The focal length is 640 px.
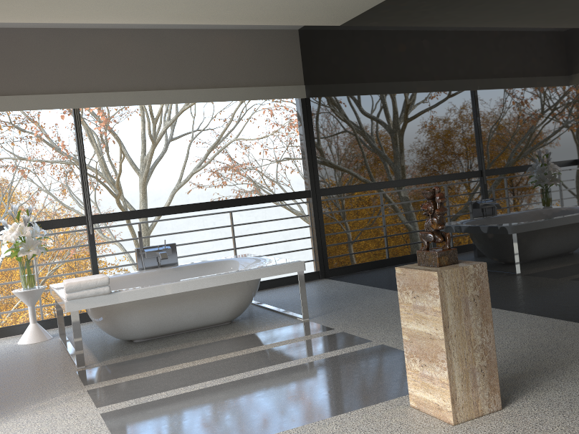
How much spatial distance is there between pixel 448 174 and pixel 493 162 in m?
0.55

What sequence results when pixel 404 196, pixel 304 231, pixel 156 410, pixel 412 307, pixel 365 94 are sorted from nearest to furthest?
pixel 412 307
pixel 156 410
pixel 404 196
pixel 365 94
pixel 304 231

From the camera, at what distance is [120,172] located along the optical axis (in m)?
17.2

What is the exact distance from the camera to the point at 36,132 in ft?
52.8

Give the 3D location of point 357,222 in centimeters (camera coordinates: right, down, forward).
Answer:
(73, 6, 684)

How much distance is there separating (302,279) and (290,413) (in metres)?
2.22

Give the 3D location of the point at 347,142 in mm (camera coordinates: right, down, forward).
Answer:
(628, -798, 6816)

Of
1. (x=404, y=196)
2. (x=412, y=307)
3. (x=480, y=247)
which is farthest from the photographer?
(x=404, y=196)

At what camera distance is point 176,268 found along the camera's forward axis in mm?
6142

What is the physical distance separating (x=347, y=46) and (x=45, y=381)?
14.1 feet

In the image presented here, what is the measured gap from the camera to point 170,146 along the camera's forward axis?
8596 millimetres

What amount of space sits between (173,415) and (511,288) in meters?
2.80

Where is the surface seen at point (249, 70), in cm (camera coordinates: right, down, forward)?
(-46, -168, 725)

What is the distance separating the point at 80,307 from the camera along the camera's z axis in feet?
15.3

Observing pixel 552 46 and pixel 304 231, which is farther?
pixel 304 231

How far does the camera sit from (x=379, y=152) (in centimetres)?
630

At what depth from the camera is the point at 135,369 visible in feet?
14.7

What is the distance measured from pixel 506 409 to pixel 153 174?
6269 mm

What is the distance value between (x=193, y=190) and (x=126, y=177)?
93 cm

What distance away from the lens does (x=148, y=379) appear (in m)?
4.17

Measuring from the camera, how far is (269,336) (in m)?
4.98

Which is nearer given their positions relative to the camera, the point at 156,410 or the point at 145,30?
the point at 156,410

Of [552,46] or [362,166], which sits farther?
[362,166]
